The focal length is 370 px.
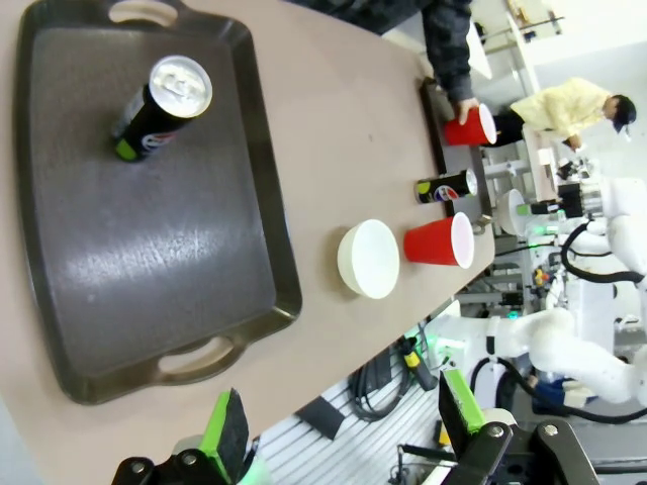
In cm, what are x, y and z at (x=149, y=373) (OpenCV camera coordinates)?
(-16.6, 12.3, 32.7)

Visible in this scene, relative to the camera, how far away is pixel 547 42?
3.299 m

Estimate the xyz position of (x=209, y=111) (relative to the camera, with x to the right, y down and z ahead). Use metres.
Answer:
(-0.128, -0.167, 0.408)

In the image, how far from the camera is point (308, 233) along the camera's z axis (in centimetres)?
52.5

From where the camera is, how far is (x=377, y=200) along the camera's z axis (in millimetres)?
649

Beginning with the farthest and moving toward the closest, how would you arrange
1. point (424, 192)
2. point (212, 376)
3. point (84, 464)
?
point (424, 192) > point (212, 376) > point (84, 464)

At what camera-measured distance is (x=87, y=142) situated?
0.975 feet

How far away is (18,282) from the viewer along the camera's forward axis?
0.244 metres

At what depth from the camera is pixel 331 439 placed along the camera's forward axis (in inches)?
28.67

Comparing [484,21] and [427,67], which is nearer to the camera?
[427,67]

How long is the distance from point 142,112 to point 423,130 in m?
0.719

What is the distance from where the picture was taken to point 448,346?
107.8 cm

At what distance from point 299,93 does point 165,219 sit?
1.003 feet

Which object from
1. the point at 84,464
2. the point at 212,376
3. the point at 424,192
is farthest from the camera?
the point at 424,192

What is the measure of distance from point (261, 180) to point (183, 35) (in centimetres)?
21.1

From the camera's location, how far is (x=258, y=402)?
43.2cm

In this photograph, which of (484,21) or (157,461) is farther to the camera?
(484,21)

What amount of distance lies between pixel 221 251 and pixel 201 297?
0.059 metres

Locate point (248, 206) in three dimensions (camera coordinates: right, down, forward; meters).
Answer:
(-0.084, -0.055, 0.449)

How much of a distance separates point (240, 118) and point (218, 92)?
44 millimetres

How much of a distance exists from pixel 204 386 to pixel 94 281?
0.173 meters

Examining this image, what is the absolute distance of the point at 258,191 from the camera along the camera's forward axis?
44.4 cm
